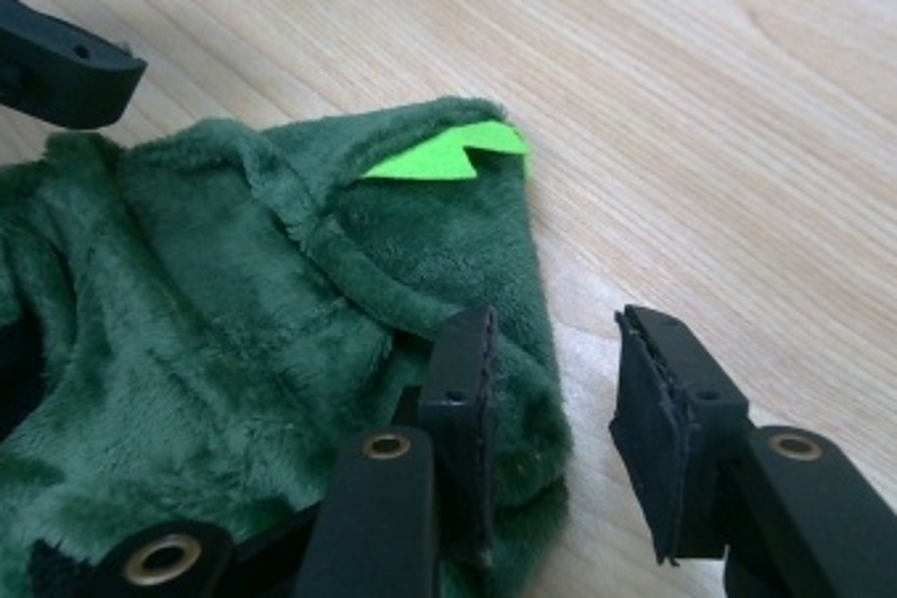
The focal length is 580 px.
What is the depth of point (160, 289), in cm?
13.5
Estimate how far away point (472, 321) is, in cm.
9.5
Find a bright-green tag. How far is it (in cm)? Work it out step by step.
Location: (435, 162)
Opposite edges: (365, 172), (521, 141)
Size in pixels = sqrt((521 - 365)^2 + (172 - 141)^2) = 159 px
Physical size: about 3.7 cm
Distance = focal length * physical size / size in pixels = 580 * 3.7 / 159 = 13.5 cm
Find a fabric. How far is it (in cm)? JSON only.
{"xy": [236, 281], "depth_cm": 14.2}
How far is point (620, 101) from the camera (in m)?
0.161
